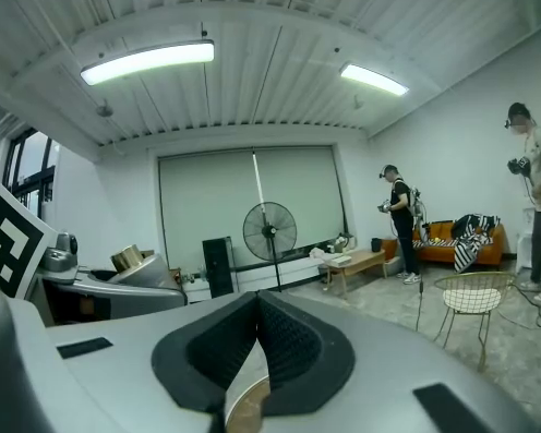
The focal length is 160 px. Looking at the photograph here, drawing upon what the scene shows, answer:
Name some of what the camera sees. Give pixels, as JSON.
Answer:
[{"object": "white wire chair", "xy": [471, 304]}]

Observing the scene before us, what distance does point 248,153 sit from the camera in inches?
111.13

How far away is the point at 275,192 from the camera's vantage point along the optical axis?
9.499 feet

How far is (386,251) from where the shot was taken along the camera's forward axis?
2.363 meters

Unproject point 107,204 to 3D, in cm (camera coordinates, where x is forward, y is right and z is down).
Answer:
(197.1, -264.5, -17.6)

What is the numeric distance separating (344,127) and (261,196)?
7.660ft

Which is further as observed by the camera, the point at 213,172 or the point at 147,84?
the point at 213,172

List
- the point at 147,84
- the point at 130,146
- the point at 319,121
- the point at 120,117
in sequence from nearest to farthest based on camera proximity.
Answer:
the point at 147,84
the point at 120,117
the point at 130,146
the point at 319,121

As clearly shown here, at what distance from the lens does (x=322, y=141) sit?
3.029 meters

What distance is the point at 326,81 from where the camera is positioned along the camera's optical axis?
5.841 ft

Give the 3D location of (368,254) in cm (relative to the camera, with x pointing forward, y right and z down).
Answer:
(220.0, 140.8, 55.2)

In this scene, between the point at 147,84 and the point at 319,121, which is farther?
the point at 319,121

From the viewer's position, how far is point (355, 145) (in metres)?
3.204

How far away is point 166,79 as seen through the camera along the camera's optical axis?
125.4cm

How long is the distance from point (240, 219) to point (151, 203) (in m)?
1.461

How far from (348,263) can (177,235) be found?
2523 millimetres

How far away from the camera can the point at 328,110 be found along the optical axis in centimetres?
249.3

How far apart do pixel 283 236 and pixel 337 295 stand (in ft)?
3.629
